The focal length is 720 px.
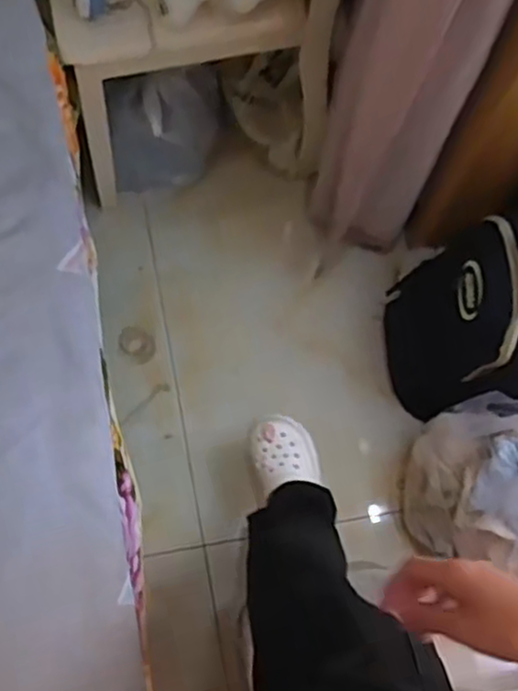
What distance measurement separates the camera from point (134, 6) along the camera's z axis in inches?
42.38

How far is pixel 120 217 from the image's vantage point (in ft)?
4.542

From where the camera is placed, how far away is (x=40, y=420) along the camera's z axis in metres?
0.843

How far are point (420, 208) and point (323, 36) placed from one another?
0.324 metres

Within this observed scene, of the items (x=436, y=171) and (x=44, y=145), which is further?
(x=436, y=171)

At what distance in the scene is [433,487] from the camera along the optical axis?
1161mm

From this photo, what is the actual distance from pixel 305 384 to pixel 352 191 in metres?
0.369

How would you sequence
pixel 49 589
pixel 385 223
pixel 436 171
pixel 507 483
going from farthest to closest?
pixel 385 223
pixel 436 171
pixel 507 483
pixel 49 589

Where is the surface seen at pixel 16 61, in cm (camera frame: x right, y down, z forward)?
(-31.5, -36.1, 97.4)

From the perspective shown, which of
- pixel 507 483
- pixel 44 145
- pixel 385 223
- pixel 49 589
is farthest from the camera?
pixel 385 223

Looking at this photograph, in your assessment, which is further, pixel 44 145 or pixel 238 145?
pixel 238 145

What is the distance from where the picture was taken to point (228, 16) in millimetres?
1106

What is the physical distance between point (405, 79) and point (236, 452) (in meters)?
0.663

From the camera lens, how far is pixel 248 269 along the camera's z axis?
4.607 feet

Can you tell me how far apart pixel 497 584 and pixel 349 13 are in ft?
3.078

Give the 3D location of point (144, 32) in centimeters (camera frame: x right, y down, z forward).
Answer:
(-16.4, -43.4, 108.2)

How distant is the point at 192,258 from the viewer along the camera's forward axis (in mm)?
1405

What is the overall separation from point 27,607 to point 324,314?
803 millimetres

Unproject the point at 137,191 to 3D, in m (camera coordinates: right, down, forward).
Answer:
(-0.230, -0.281, 1.387)

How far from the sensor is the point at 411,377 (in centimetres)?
128.0

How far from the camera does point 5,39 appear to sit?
97.3 centimetres

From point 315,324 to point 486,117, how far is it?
18.12 inches

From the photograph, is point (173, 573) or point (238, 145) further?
point (238, 145)
